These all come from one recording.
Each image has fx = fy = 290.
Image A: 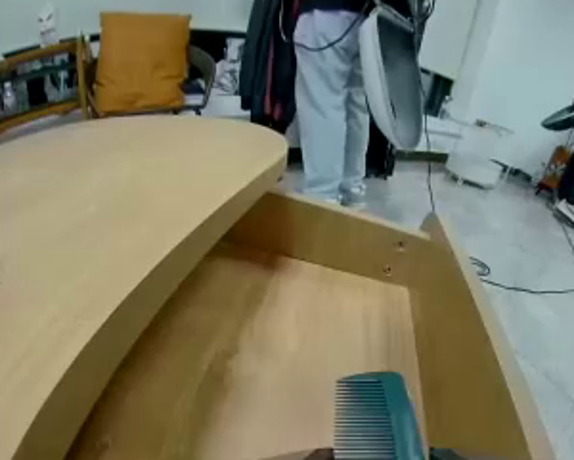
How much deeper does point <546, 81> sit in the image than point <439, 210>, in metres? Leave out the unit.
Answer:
0.83
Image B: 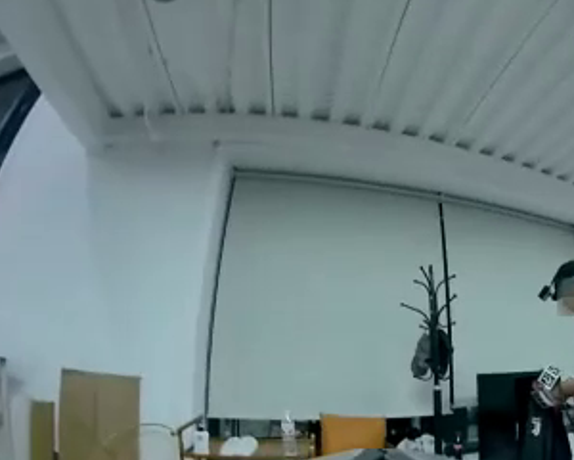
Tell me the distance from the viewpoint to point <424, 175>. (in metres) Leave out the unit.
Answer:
2.20
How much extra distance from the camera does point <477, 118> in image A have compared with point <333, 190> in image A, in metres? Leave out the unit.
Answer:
1.31
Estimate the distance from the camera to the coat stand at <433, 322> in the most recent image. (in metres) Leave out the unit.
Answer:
1.47
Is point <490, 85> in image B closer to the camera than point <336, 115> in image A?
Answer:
no
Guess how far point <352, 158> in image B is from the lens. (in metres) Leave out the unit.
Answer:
2.22
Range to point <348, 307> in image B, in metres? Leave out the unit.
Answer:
1.91
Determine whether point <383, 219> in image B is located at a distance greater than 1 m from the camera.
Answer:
yes
